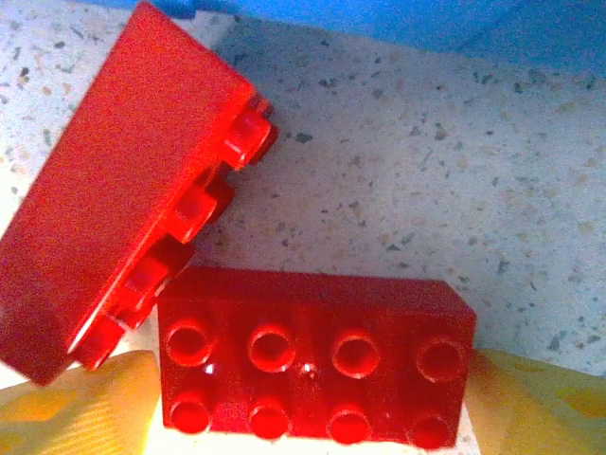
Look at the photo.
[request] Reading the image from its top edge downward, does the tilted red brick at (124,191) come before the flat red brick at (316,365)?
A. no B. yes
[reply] B. yes
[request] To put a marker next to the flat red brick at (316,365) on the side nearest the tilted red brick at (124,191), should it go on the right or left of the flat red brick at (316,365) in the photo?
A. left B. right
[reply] A. left
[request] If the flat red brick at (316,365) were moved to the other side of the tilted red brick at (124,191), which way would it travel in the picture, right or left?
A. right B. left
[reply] B. left
